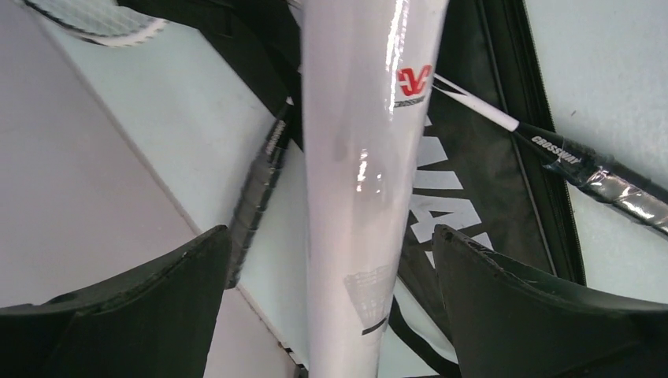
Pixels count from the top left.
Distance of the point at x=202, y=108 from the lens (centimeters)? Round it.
approximately 27 cm
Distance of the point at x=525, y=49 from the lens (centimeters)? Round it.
approximately 19 cm
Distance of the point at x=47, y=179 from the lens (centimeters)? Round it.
approximately 30 cm
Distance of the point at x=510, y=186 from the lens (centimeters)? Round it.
approximately 22 cm
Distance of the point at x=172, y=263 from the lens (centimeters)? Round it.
approximately 10 cm
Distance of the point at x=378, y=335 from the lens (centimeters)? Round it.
approximately 25 cm
